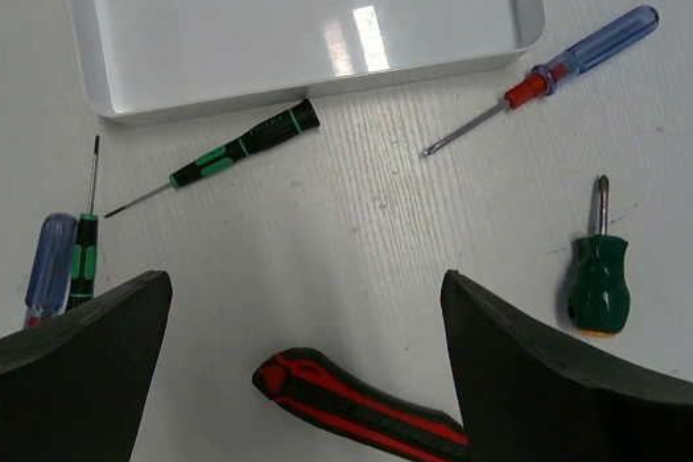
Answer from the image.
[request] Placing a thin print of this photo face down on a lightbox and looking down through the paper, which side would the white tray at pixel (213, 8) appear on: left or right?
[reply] right
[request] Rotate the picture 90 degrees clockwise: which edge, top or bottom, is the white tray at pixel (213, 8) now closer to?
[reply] top
